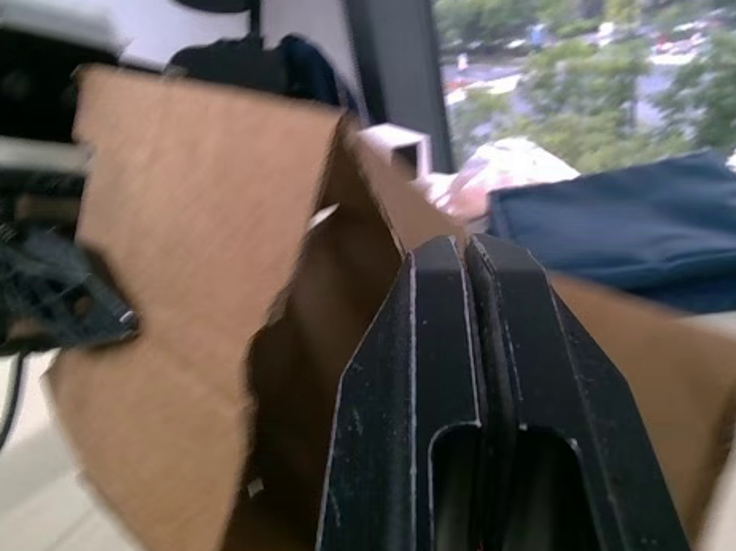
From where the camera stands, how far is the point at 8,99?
7.58 inches

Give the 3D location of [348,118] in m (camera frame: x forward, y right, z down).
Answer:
(0.111, -0.003, -0.028)

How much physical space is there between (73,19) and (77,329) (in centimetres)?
10.6

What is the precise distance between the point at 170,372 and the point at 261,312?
0.109 feet

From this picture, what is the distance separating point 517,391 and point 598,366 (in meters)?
0.011

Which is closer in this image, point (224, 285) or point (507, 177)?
point (224, 285)

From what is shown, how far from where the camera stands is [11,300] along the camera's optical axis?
184mm

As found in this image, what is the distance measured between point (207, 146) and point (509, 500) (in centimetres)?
10.0

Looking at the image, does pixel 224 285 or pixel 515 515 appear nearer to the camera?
pixel 515 515

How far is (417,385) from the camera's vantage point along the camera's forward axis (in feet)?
0.212

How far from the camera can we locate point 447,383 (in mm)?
64

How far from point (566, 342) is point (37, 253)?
0.158m

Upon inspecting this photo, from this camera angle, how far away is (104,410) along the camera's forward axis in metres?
0.157

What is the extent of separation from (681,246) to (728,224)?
1.79 inches

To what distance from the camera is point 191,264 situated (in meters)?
0.136

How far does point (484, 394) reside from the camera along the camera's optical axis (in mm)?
66

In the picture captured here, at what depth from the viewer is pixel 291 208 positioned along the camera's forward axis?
113 millimetres

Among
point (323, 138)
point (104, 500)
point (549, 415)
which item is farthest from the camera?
point (104, 500)

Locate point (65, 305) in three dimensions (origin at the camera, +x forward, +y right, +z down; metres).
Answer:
(0.163, -0.076, 0.007)

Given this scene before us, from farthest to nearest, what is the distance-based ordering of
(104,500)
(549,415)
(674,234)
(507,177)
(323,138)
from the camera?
(507,177), (674,234), (104,500), (323,138), (549,415)

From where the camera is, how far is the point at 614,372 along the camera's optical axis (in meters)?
0.067

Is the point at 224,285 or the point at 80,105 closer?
the point at 224,285

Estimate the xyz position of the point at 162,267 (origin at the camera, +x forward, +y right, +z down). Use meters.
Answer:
(0.144, -0.046, -0.002)
